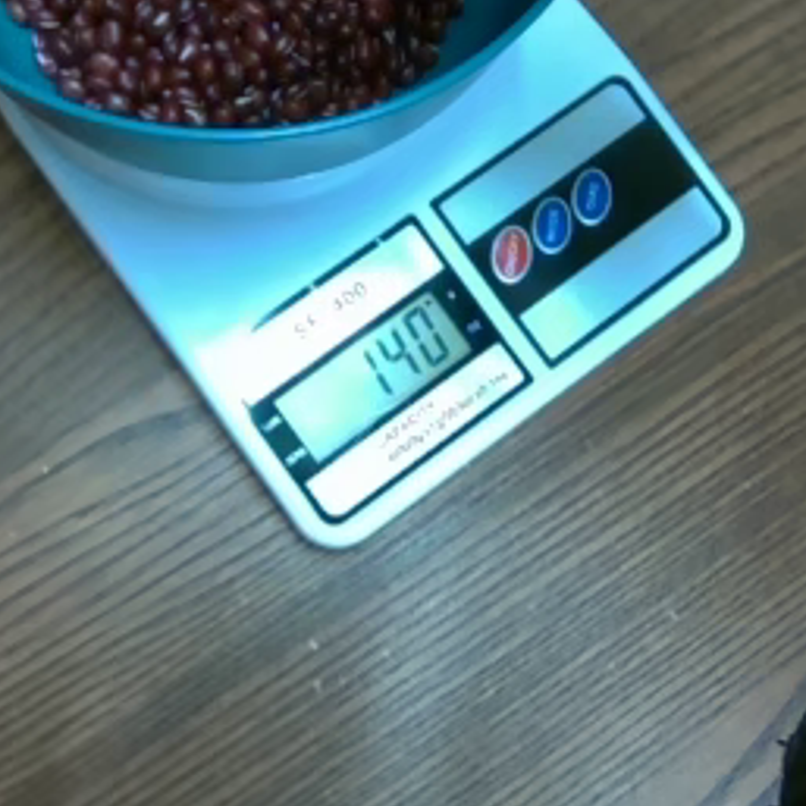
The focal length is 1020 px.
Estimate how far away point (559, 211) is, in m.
0.280
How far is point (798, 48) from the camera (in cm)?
31.3
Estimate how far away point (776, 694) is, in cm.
27.4
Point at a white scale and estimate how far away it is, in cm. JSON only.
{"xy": [387, 302], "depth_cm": 27.3}
